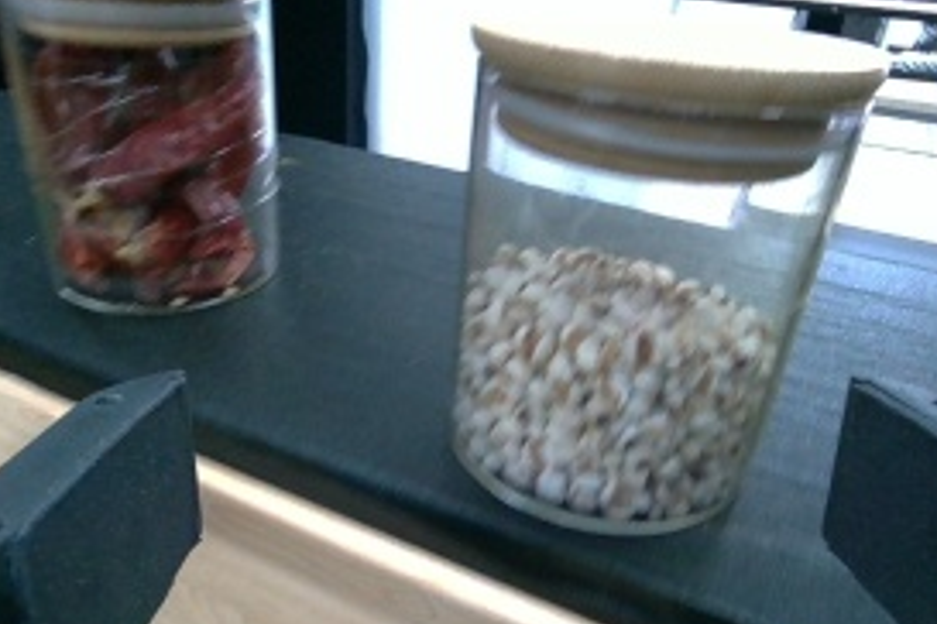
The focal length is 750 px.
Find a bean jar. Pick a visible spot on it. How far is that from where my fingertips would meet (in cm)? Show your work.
Where the fingertips would meet: pixel (502, 422), depth ≈ 11.2 cm
Bean jar: pixel (646, 300), depth ≈ 12.0 cm
Forward = object depth - fingertip depth = 12.0 - 11.2 = 0.8 cm
Right of the fingertips ≈ 2.4 cm
Down from the fingertips ≈ -1.9 cm
Total distance = sqrt(forward^2 + right^2 + down^2) = sqrt(0.8^2 + 2.4^2 + (-1.9)^2) = 3.2 cm
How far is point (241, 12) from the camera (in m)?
0.182
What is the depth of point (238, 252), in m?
0.206
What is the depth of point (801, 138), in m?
0.110
